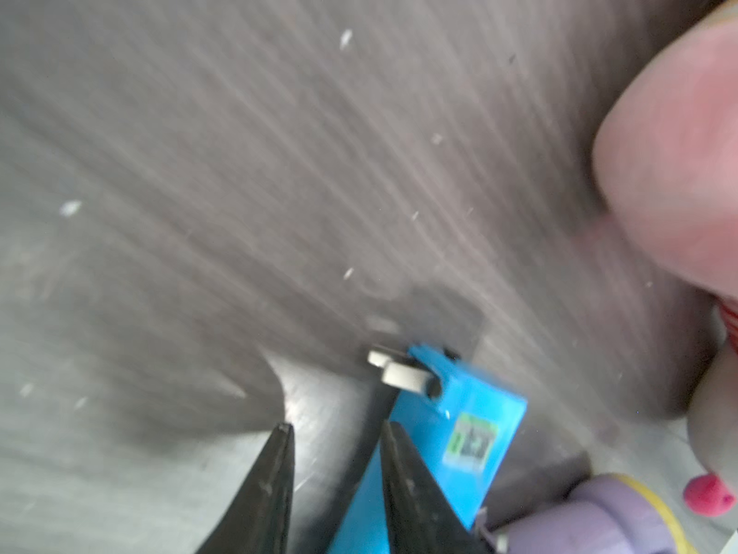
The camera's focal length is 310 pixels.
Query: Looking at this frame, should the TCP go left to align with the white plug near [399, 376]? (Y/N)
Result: N
